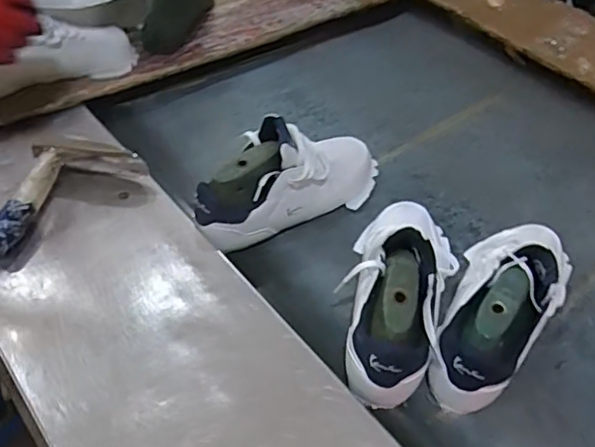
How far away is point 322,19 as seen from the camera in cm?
107.5

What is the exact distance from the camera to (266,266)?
713mm

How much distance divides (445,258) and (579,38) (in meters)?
0.675

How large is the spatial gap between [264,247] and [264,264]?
0.075 ft

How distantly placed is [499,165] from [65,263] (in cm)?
62.0

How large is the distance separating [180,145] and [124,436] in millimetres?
438

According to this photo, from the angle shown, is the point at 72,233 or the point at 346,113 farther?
the point at 346,113

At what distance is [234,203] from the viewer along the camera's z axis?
0.665 metres

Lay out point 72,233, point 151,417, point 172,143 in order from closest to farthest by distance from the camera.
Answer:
point 151,417
point 72,233
point 172,143

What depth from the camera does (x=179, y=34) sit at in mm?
930

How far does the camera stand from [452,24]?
43.96 inches

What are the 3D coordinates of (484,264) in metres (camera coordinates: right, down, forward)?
(0.206, 0.045, 0.627)

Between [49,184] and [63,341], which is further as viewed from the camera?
[49,184]

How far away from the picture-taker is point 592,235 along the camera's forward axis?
2.507 feet

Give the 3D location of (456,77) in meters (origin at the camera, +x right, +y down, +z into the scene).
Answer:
(0.285, -0.261, 1.018)

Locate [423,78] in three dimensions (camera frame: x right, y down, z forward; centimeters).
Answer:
(22.3, -25.5, 100.6)

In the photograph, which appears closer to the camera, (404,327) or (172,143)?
(404,327)

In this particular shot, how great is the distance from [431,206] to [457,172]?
3.37 inches

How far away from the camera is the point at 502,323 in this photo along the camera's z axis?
21.02 inches

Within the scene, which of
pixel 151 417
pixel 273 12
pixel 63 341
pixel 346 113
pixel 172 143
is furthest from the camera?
pixel 273 12

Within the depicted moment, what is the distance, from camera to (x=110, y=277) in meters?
0.623

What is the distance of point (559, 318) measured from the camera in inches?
26.33

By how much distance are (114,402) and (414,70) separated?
30.21 inches
